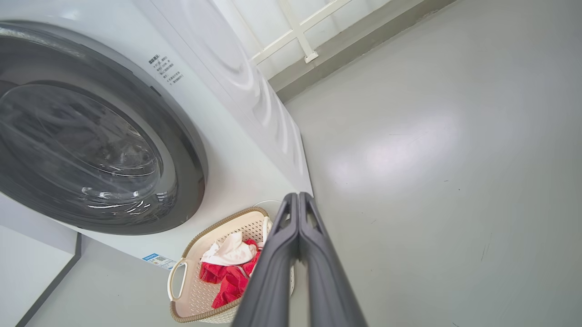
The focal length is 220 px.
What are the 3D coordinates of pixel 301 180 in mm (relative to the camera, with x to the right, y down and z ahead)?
(34, 49, 612)

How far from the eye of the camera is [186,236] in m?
0.64

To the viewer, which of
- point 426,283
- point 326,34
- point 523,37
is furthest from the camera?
point 326,34

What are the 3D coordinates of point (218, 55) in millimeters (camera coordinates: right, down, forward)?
(-151, -229, 480)

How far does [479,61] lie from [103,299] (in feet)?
5.57

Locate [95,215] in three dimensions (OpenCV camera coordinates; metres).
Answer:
(-0.452, 0.124, 0.512)

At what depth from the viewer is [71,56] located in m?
0.29

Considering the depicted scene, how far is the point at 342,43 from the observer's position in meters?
1.13

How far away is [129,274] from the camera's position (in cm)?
95.4

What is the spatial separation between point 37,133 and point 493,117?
100.6cm

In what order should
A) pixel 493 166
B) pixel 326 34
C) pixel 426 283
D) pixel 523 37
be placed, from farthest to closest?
pixel 326 34, pixel 523 37, pixel 493 166, pixel 426 283

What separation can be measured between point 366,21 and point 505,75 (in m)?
0.79

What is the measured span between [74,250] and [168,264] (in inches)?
53.06

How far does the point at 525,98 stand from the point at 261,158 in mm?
618

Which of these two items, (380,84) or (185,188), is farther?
(380,84)

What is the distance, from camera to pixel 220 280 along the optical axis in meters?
0.61

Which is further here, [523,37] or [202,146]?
[523,37]

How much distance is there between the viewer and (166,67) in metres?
0.35

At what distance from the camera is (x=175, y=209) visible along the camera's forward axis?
0.51 metres

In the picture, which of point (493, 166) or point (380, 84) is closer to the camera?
point (493, 166)

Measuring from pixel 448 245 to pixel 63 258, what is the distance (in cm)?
212.4

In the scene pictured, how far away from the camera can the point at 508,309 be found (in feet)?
0.99

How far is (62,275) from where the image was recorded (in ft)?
4.69
